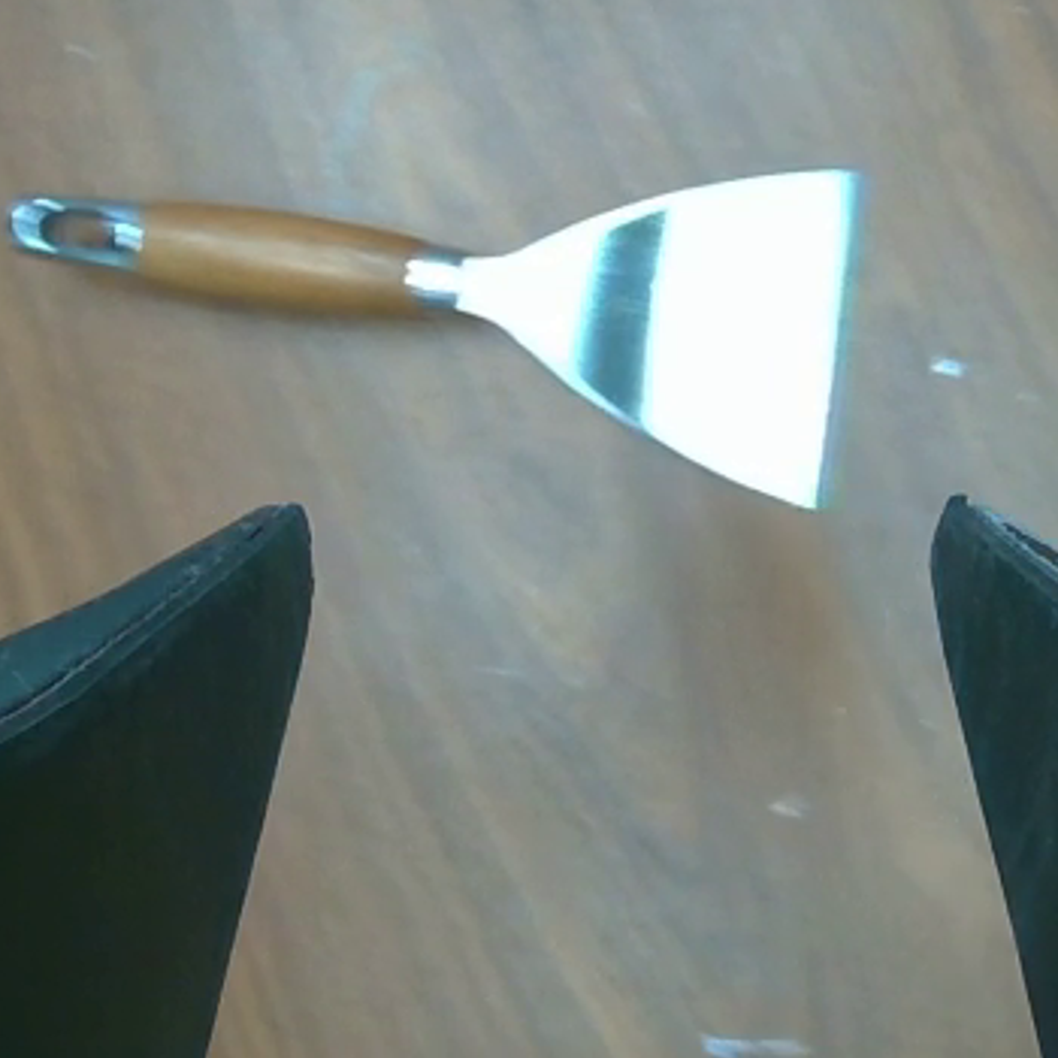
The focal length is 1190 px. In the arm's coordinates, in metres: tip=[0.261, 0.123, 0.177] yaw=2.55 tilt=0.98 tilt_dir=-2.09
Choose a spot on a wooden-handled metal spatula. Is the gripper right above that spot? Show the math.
Wooden-handled metal spatula: at (687, 309)
Spot straight below the gripper: (687, 515)
Error right in the image ≈ 0.001 m
Error up in the image ≈ 0.055 m
Image right, in the arm's axes = (cos(yaw), sin(yaw)) = (cos(2.55), sin(2.55)) = (-0.830, 0.558)
Image up, in the arm's axes = (-sin(yaw), cos(yaw)) = (-0.558, -0.830)
Move = error right × image right + error up × image up = 0.001 × (-0.830, 0.558) + 0.055 × (-0.558, -0.830) = (-0.032, -0.045) m
Goal = tip + move = (0.261, 0.123) + (-0.032, -0.045) = (0.229, 0.078) m
Distance to move = √((-0.032)² + (-0.045)²) = 0.055 m
Lined up (within 0.02 m)? 0.055 ≥ 0.02, so no
